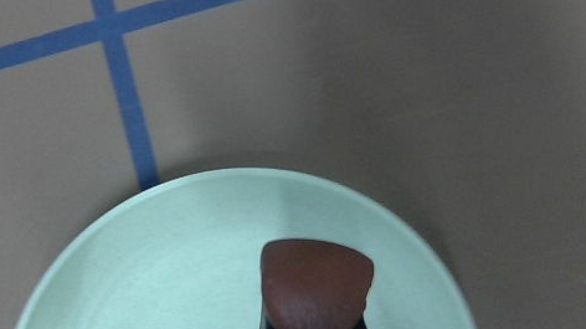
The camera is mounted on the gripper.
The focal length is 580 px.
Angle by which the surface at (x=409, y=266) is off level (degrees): 44
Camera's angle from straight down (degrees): 4
